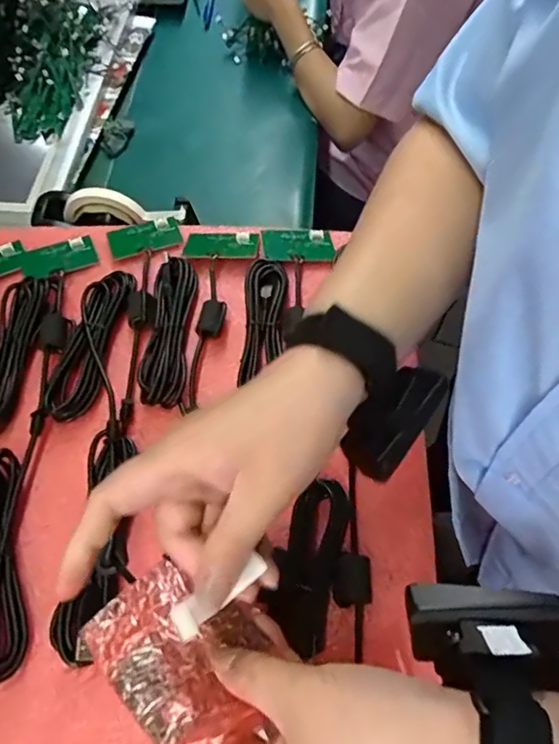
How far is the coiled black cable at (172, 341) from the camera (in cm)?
44.7
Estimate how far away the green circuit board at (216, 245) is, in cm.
50.0
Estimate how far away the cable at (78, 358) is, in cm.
44.1
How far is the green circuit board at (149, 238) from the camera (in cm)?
52.2
